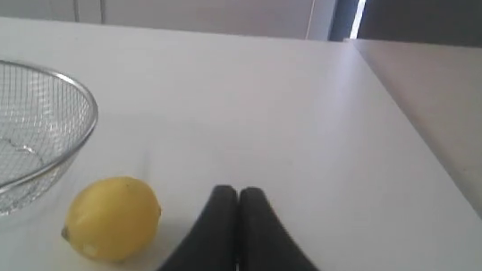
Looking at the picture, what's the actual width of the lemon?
Roughly 6.1 centimetres.
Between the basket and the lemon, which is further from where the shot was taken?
The basket, it's more distant.
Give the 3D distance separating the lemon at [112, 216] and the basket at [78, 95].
That's roughly 14.6 centimetres.
